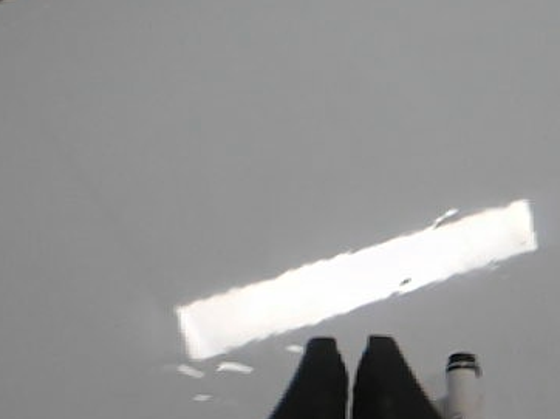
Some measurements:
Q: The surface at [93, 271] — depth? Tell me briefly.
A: The z-distance from the camera to the surface at [93, 271] is 388 mm.
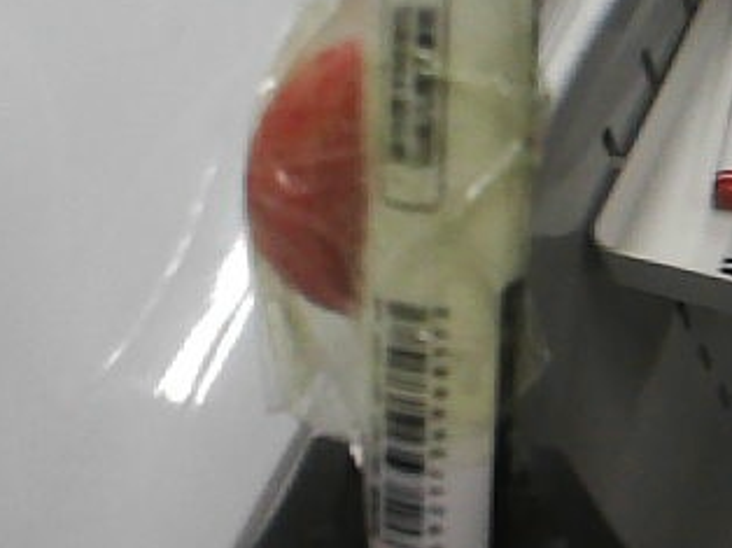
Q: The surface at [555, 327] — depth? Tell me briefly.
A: The z-distance from the camera to the surface at [555, 327] is 434 mm.
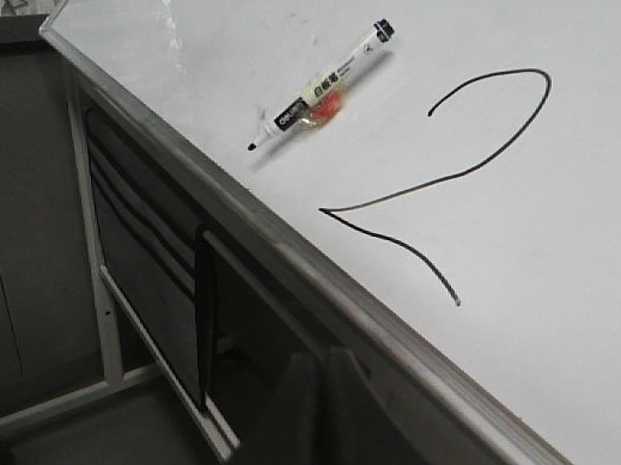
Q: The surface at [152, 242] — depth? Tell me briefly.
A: The z-distance from the camera to the surface at [152, 242] is 788 mm.
